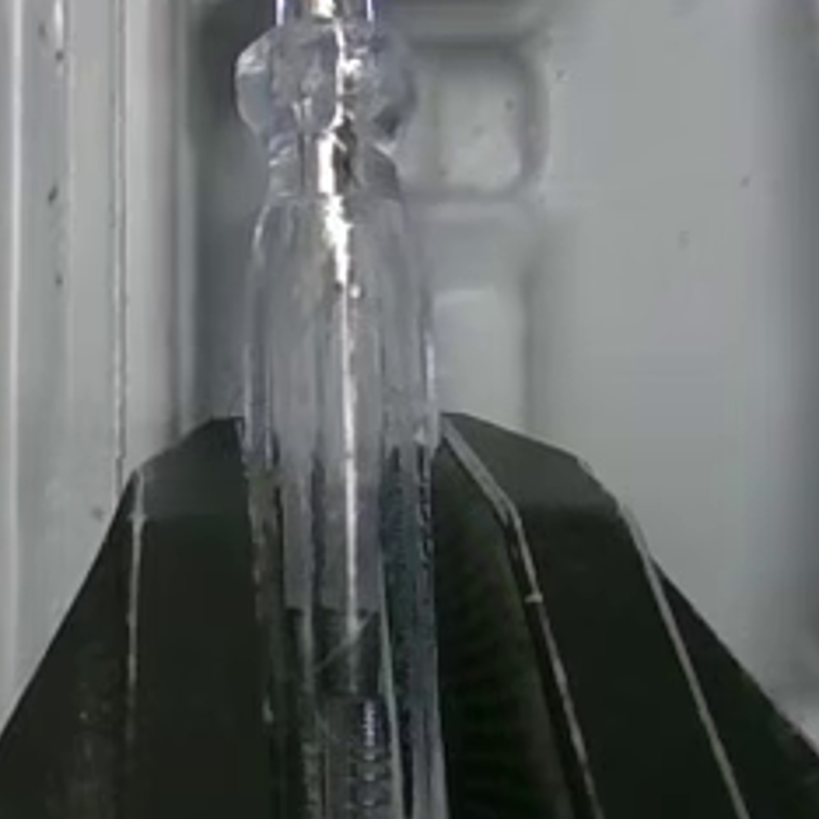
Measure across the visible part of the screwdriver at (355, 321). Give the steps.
Actual span ≈ 1.3 cm
Opposite edges: (250, 328), (428, 317)
Span in pixels = sqrt((428 - 250)^2 + (328 - 317)^2) = 178 px
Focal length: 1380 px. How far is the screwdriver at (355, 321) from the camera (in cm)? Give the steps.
Distance from the camera = focal length * actual span / span in pixels = 1380 * 1.3 / 178 = 10.1 cm
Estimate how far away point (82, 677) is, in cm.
7.0
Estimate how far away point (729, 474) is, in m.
0.114
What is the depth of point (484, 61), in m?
0.112
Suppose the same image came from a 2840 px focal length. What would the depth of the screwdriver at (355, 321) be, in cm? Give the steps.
Distance from the camera = focal length * actual span / span in pixels = 2840 * 1.3 / 178 = 20.7 cm
